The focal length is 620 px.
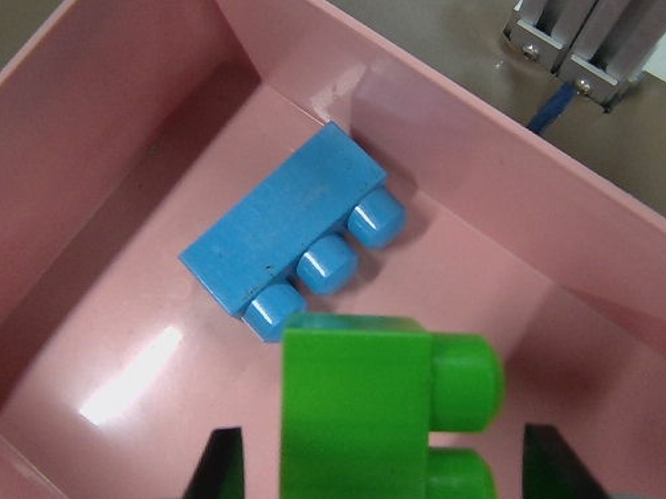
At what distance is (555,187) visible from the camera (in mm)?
217

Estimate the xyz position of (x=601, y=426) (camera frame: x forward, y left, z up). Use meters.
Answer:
(0.278, -0.121, -0.080)

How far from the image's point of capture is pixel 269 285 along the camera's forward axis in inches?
10.72

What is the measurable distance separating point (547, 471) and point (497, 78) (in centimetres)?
23.2

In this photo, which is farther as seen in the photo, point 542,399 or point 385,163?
point 385,163

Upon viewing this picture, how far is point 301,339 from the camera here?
0.17 m

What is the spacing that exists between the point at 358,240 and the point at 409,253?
0.03 metres

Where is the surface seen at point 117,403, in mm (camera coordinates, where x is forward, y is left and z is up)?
(298, 103, -74)

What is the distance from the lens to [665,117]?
1.001 ft

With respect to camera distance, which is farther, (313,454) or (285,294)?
(285,294)

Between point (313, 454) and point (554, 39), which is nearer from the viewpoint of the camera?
point (313, 454)

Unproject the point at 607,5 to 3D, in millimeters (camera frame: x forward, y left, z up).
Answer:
(252, -114, 101)

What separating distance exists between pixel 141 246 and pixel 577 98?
0.23 metres

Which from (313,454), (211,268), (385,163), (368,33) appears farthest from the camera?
(385,163)

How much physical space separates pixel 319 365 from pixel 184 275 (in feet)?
0.52

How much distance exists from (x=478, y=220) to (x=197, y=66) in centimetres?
16.3

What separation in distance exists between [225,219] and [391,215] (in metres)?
0.07

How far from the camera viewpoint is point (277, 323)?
0.27 meters

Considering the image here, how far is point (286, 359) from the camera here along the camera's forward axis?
165 mm

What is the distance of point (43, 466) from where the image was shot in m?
0.29

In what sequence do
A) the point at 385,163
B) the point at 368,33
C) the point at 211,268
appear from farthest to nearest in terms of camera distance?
the point at 385,163 > the point at 211,268 > the point at 368,33

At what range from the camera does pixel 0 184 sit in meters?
0.26

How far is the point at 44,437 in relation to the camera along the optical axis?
0.30 metres
